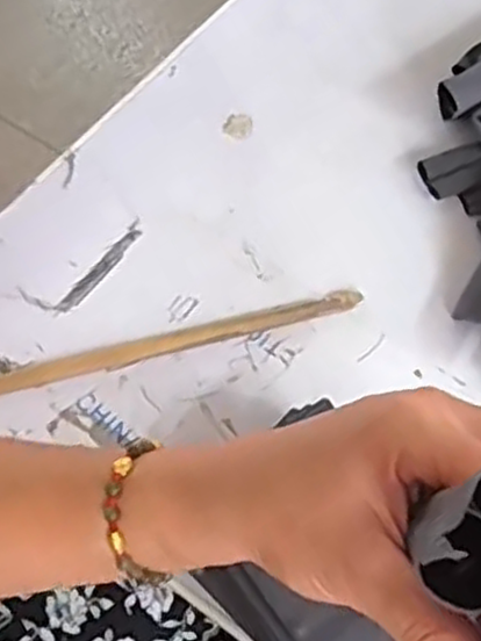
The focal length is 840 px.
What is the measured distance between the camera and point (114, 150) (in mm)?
650

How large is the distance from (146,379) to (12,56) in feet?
4.568

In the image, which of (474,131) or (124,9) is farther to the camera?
(124,9)

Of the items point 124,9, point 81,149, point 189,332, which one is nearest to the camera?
point 189,332

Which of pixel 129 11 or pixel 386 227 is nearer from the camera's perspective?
pixel 386 227

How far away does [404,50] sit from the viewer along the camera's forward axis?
0.695 meters

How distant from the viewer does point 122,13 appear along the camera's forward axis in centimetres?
183.1

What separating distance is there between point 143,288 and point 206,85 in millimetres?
195

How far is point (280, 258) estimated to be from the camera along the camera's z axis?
610mm

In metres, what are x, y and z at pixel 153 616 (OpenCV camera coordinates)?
(-0.056, 0.193, 0.569)

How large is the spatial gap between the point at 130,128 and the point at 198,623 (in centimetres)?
36.9

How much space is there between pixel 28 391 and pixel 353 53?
14.90 inches

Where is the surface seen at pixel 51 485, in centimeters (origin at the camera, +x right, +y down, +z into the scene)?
(-7.0, 6.2, 32.5)

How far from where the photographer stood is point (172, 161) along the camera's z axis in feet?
2.128

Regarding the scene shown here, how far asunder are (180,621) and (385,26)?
499mm

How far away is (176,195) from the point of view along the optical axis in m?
0.634

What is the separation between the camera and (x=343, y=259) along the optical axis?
1.985ft

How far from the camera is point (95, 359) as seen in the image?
0.570 meters

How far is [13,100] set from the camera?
175.1cm

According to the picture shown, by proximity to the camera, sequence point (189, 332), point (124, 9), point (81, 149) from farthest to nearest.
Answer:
point (124, 9) > point (81, 149) > point (189, 332)

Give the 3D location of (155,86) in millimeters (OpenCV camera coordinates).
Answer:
(-69, -191, 682)

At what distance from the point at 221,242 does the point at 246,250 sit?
0.066 feet
